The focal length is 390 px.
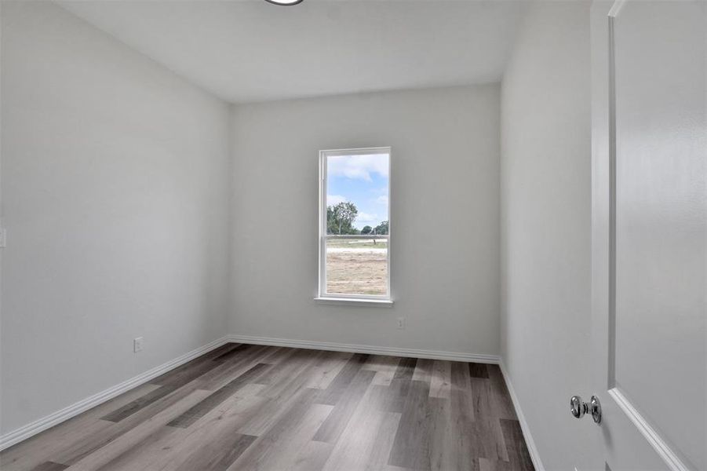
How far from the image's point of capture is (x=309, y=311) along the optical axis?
4.27 meters

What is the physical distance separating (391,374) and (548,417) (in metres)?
1.78

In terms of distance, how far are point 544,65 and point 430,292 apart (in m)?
2.47

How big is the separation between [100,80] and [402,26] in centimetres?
226

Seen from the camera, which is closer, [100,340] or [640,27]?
[640,27]

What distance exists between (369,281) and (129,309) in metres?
2.26

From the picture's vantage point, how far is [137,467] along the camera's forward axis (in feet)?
6.83

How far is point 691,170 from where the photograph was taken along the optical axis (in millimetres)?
528

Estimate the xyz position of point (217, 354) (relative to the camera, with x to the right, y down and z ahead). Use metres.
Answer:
(-1.42, 1.24, 4.05)

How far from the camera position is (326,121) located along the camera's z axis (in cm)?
421

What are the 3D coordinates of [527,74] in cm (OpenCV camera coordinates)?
(109, -100, 241)

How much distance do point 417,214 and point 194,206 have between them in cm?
228

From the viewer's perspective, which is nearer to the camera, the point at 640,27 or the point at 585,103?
the point at 640,27

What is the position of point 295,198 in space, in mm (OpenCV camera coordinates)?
(-645, -405, 4297)

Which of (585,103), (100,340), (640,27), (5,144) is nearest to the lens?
(640,27)

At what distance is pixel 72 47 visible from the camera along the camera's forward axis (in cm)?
267

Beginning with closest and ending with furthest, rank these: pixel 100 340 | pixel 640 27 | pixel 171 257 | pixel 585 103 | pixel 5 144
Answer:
pixel 640 27 < pixel 585 103 < pixel 5 144 < pixel 100 340 < pixel 171 257

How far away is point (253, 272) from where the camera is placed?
174 inches

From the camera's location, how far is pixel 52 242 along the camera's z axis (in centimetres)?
252

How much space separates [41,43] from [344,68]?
2.18 m

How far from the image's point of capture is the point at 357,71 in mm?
3541

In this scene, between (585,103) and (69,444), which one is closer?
(585,103)

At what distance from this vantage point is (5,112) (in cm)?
225
